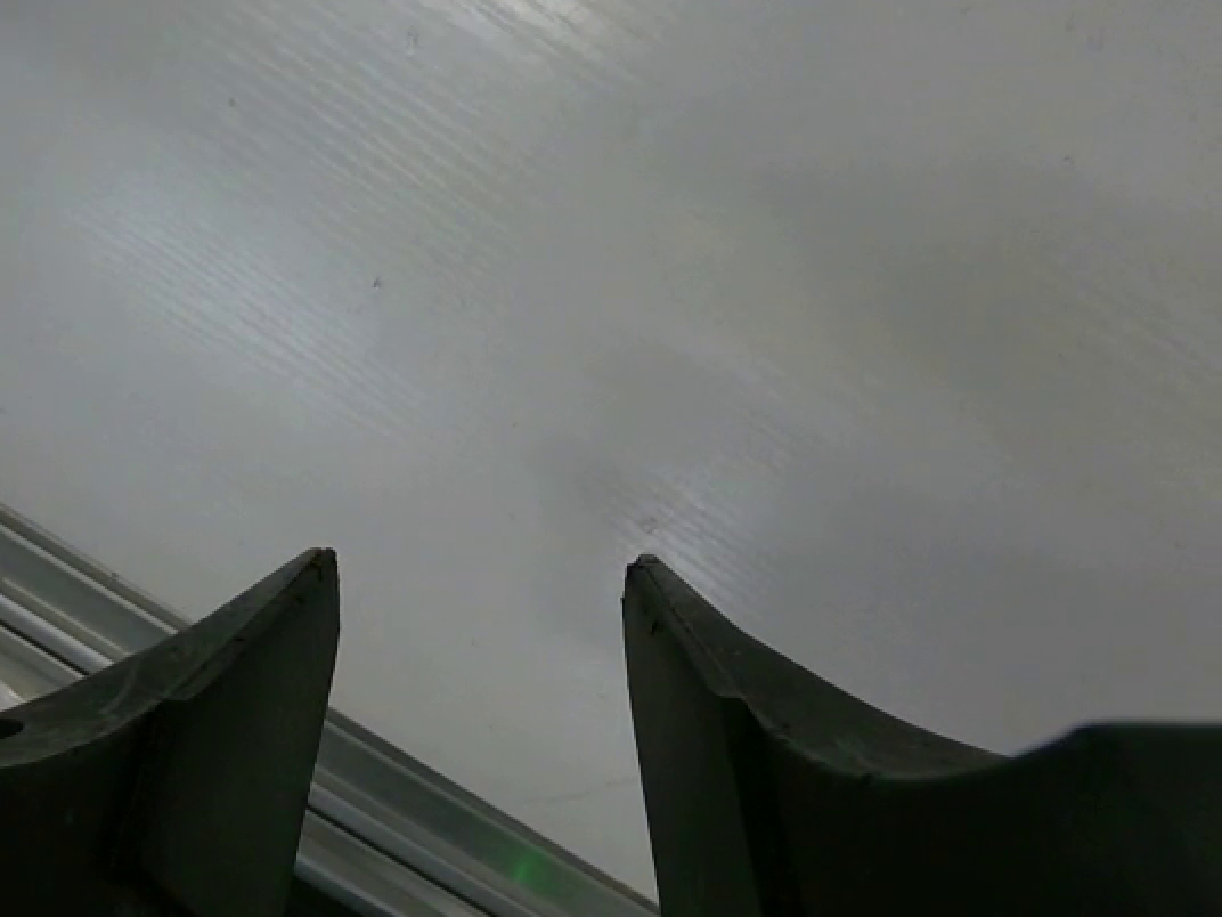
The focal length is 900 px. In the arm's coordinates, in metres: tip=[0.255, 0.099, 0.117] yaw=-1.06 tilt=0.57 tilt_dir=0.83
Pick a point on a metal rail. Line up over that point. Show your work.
Metal rail: pixel (397, 840)
Spot straight below the gripper: (570, 402)
Gap right in the image ~ -0.064 m
Gap up in the image ~ -0.175 m
Image right, in the arm's axes = (cos(yaw), sin(yaw)) = (cos(-1.06), sin(-1.06)) = (0.489, -0.872)
Image up, in the arm's axes = (-sin(yaw), cos(yaw)) = (0.872, 0.489)
Move = gap right * image right + gap up * image up = -0.064 * (0.489, -0.872) + (-0.175) * (0.872, 0.489) = (-0.184, -0.030) m
New position = tip + move = (0.255, 0.099) + (-0.184, -0.030) = (0.071, 0.069) m
Length of the move = sqrt((-0.184)**2 + (-0.030)**2) = 0.186 m
Lined up before the move (within 0.02 m)? 0.186 >= 0.02, so no
